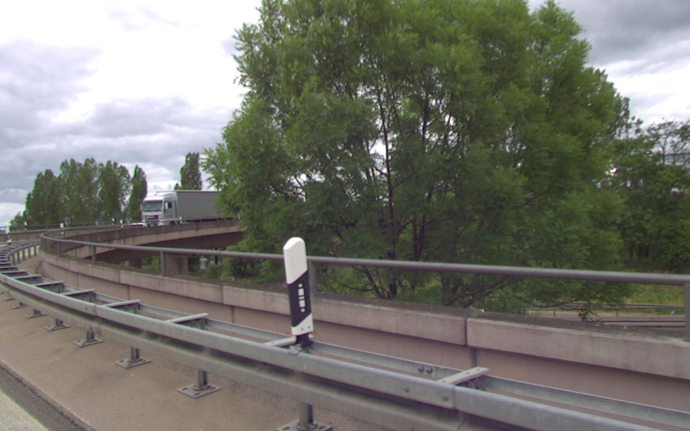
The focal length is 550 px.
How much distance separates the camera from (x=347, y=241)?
7.05 meters

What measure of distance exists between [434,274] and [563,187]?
230 cm

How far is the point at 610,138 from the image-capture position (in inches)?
345

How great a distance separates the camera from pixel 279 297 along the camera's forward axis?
203 ft

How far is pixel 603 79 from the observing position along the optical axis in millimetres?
9551

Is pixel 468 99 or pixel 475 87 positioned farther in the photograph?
pixel 468 99

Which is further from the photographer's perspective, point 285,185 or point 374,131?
point 285,185

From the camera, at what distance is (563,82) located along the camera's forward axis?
8.91m

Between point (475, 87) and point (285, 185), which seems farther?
point (285, 185)

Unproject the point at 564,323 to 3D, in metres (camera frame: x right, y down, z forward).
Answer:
(9.06, 4.31, 22.77)

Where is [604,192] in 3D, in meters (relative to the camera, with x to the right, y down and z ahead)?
(4.18, -0.36, 8.90)

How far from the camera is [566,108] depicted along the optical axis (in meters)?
8.74

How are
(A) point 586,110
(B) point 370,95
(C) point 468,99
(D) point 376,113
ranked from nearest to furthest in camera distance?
1. (D) point 376,113
2. (B) point 370,95
3. (C) point 468,99
4. (A) point 586,110

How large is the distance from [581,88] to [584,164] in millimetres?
1348

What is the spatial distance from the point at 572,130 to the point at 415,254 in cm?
512

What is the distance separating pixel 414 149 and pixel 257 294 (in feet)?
208

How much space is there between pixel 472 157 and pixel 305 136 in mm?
2078

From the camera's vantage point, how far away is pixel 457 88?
6.83m

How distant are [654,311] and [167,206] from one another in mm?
43982

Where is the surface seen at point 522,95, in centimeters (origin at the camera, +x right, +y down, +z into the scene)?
(233, -154, 726)

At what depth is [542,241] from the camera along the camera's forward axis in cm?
762

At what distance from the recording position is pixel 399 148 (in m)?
8.17

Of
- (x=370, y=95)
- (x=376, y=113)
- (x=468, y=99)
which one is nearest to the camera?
(x=376, y=113)
